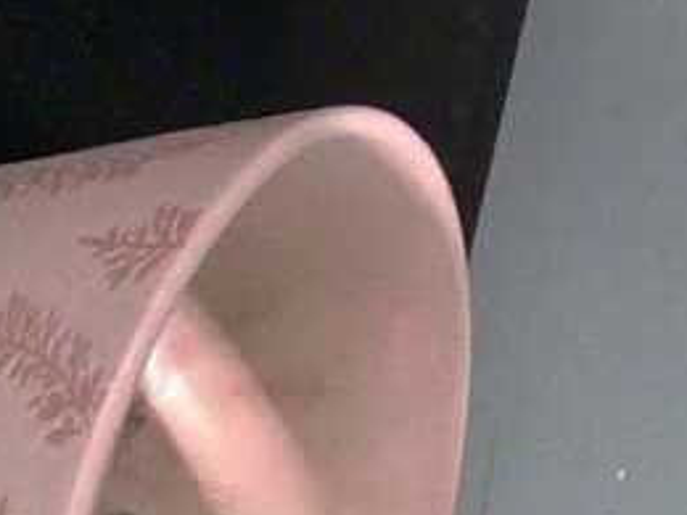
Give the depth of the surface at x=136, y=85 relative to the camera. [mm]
241 mm.

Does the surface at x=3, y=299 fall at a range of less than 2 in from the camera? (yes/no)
No.

